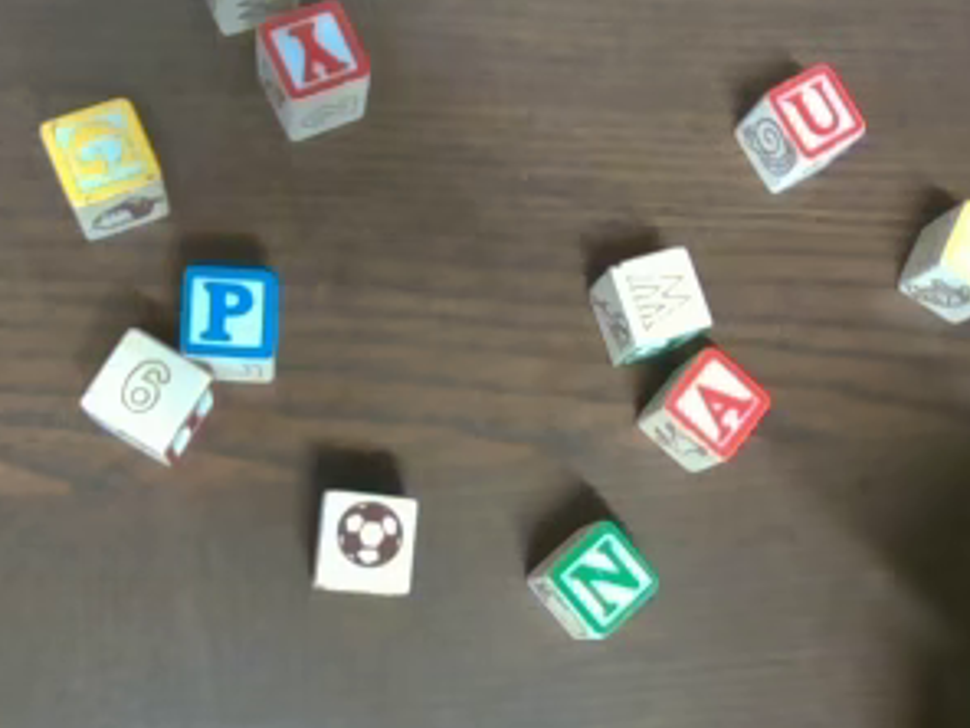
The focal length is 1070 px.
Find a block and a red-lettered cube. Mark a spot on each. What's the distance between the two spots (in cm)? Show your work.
Block: pixel (99, 152), depth: about 33.9 cm
Red-lettered cube: pixel (712, 404), depth: about 36.7 cm
Difference across the image: about 21.6 cm
Depth difference = 36.7 - 33.9 = 2.8 cm
Total distance = sqrt(difference across the image^2 + depth difference^2) = sqrt(21.6^2 + 2.8^2) = 21.8 cm
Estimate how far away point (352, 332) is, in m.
0.379
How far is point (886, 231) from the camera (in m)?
0.425
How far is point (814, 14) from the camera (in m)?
0.431
